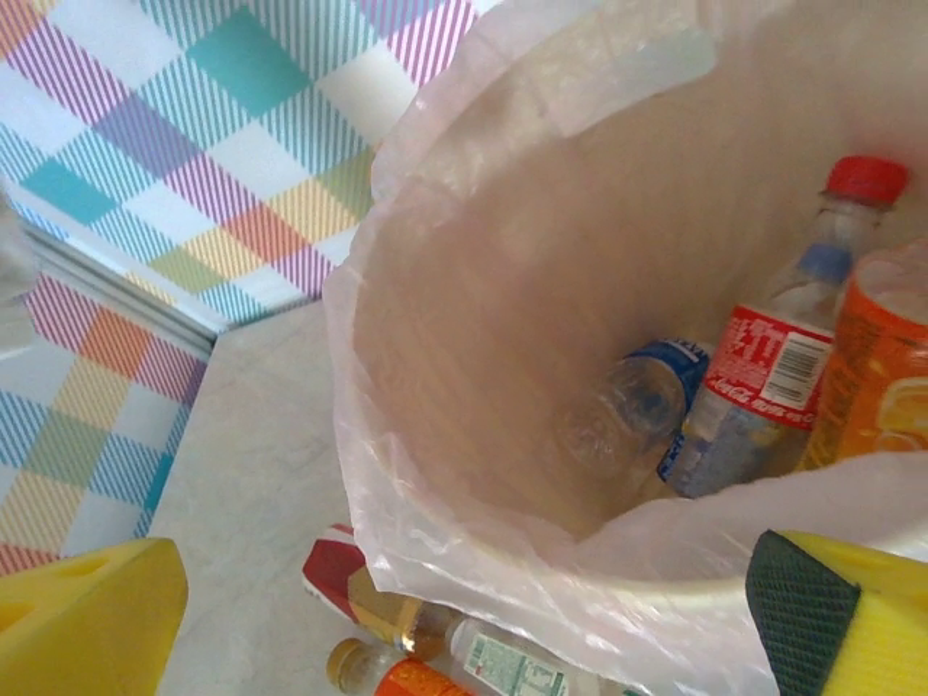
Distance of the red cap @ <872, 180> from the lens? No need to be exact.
256mm
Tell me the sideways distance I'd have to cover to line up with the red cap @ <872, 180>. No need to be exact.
right 186mm
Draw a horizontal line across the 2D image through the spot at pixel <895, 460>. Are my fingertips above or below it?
below
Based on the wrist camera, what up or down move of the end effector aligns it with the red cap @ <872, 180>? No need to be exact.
up 28mm
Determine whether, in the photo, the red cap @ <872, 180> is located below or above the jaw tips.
above
